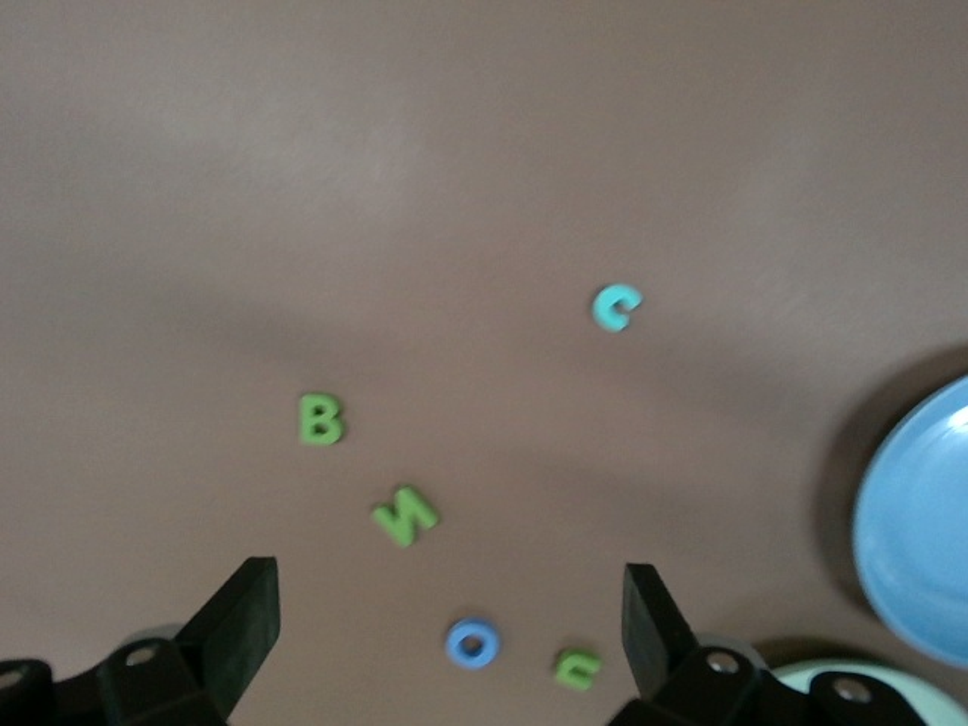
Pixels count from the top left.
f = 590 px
Teleop check — nudging the hand 3.9 in forward, would it still be short of the blue plate at column 912, row 502?
(A) Yes
(B) No
A
Sideways adjustment for the blue plate at column 912, row 502?
(A) 10.7 in left
(B) 10.7 in right
B
